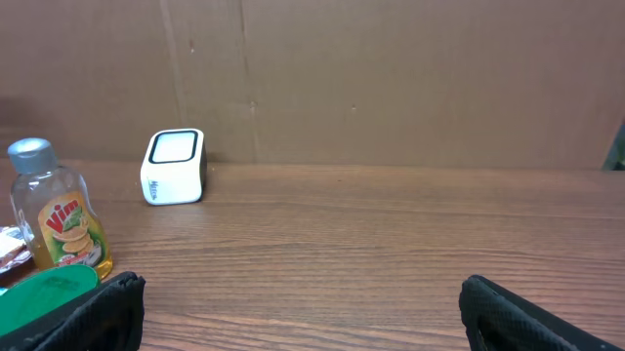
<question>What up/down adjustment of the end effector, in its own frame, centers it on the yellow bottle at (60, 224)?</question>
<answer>Down 4.0 in.</answer>
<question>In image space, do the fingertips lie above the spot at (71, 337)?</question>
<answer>Yes.</answer>
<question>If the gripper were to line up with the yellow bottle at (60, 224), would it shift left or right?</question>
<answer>Left.</answer>
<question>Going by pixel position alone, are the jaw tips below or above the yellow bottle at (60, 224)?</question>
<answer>Below.</answer>
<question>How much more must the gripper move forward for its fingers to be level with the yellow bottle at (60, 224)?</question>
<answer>Roughly 7.3 in.</answer>
